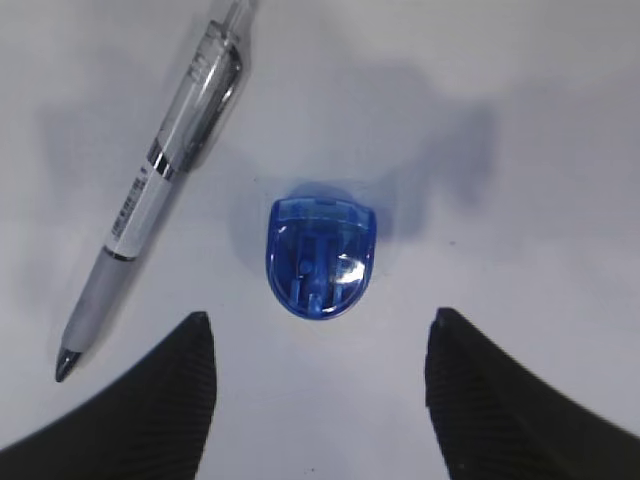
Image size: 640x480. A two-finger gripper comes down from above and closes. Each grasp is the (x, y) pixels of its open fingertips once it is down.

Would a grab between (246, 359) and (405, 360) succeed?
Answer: No

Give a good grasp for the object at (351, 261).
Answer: [[241, 254], [406, 250]]

